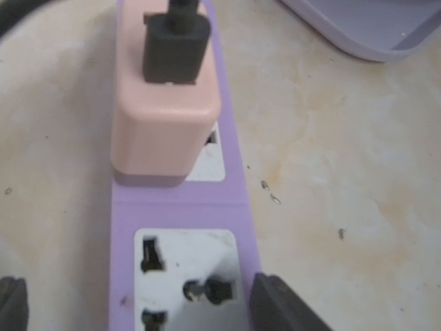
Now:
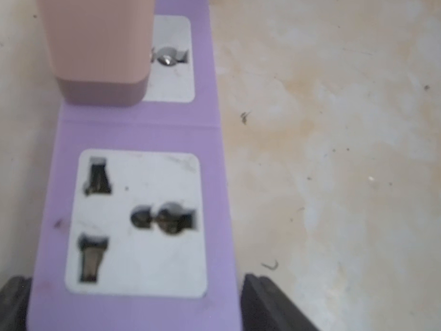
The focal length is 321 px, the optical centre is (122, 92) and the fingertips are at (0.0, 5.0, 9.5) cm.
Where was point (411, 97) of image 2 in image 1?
out of view
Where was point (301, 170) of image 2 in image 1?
[395, 299]
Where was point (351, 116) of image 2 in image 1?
out of view
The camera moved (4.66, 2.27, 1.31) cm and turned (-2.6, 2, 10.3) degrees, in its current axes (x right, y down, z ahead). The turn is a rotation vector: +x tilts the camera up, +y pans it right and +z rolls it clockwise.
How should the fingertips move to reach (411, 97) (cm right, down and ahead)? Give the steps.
Match in image 1: out of view, so can't triangulate
Estimated depth: about 13.3 cm
Right of the camera = (x - centre x) * depth / focal length = (411 - 122) * 13.3 / 321 = 12.0 cm
Down from the camera = (y - centre y) * depth / focal length = (97 - 92) * 13.3 / 321 = 0.2 cm
From the fingertips = (right, down, depth) - fingertips = (12.0, 0.2, 13.3) - (0.0, 5.0, 9.5) = (12.0, -4.8, 3.8) cm
Between the fingers? no
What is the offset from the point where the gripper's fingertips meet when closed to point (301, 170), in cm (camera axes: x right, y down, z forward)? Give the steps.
Match in image 1: (395, 299)
Lens distortion: small
Without the rotation = (395, 299) rotated by (2.6, -2, -10.3) degrees = (399, 226)
Disparity in x = 399 - 301 = 98 px
Pixels from centre = 399 - 122 = 277 px
Depth = (focal length * move right - pixels from centre * move ahead) / disparity = (321 * 4.66 - 277 * 1.31) / 98 = (1495.86 - 362.87) / 98 = 1132.99 / 98 = 11.6 cm
Right of the camera: about 6.5 cm
Down from the camera: about 2.6 cm
From the fingertips = (right, down, depth) - fingertips = (6.5, 2.6, 11.6) - (0.0, 5.0, 9.5) = (6.5, -2.4, 2.1) cm
Between the fingers? no
